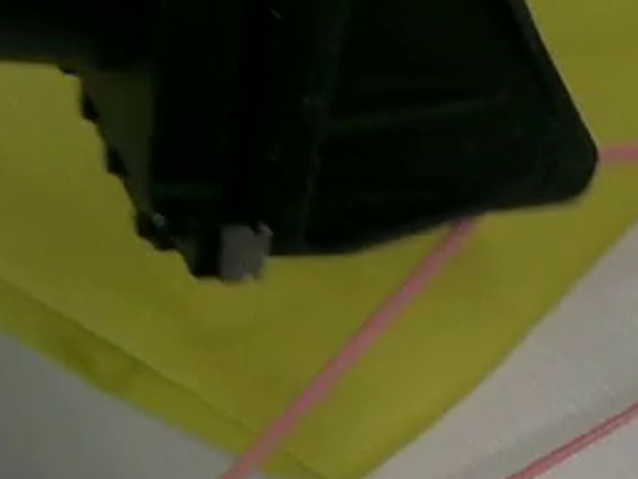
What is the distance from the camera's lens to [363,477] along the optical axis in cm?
32.4

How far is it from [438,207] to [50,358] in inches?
8.05

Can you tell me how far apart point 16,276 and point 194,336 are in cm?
6.4

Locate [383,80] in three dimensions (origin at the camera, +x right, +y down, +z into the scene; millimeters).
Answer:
(11, -26, 170)

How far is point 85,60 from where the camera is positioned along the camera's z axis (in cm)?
14.4

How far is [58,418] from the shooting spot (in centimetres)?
35.6

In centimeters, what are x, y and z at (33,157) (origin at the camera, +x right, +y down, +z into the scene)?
(-9.3, -2.6, 35.3)

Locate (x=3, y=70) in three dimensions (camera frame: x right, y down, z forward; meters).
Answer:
(-0.104, -0.055, 0.363)

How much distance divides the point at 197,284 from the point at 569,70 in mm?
138

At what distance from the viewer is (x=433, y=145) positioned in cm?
18.2

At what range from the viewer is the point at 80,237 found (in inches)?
13.57

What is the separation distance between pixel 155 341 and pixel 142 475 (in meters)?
0.05

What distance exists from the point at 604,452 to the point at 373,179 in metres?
0.17

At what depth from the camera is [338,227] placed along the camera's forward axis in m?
0.17

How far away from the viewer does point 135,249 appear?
339 millimetres

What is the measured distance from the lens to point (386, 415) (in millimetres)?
313

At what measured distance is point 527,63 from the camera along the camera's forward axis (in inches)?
7.25

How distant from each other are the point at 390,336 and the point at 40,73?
0.489 ft
